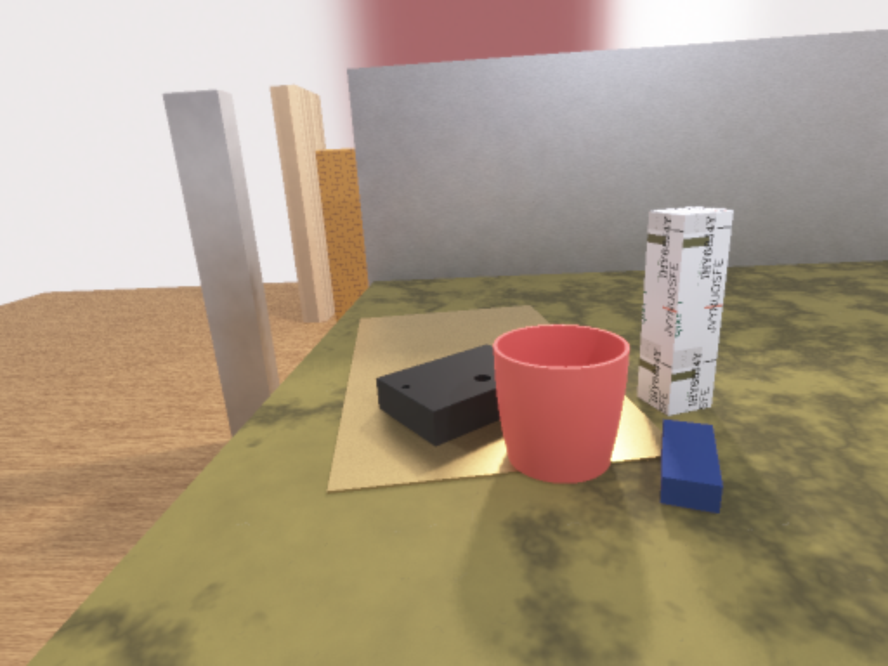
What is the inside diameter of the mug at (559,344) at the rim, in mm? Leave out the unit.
89
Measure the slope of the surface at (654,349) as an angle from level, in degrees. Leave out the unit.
90
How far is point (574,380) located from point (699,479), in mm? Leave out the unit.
99
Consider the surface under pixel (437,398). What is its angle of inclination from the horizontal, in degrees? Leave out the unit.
1
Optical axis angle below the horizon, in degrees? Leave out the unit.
18
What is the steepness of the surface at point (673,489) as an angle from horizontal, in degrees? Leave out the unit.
90
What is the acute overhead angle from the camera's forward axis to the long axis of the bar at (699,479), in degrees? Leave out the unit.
23
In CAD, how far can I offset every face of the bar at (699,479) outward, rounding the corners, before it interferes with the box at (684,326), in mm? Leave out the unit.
50
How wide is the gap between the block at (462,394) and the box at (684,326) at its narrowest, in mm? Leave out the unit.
80
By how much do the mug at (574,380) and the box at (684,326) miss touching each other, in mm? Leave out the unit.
67
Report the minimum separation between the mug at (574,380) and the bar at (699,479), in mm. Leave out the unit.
31
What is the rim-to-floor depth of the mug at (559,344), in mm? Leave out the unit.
87
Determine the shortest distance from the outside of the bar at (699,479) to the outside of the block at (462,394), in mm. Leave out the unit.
111
